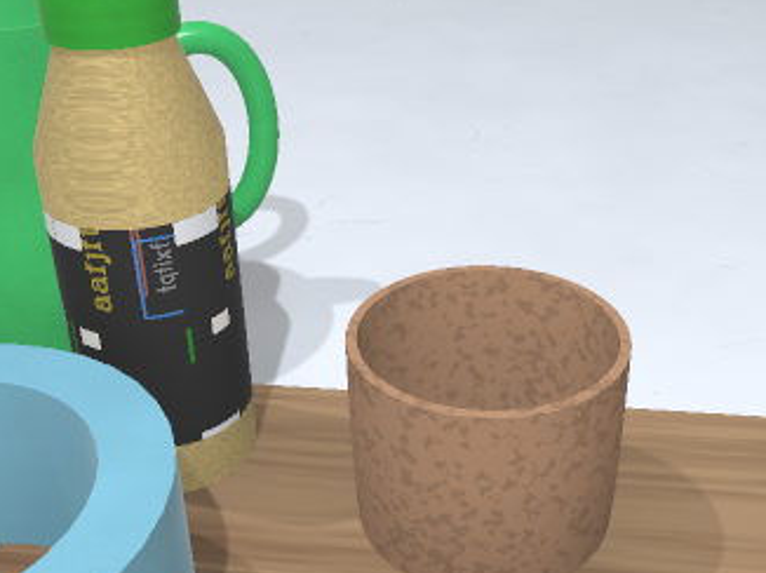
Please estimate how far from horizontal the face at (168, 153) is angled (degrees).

70°

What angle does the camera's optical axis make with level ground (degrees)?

29°

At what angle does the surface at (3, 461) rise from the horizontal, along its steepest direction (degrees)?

90°

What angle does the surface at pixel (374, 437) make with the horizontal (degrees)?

89°

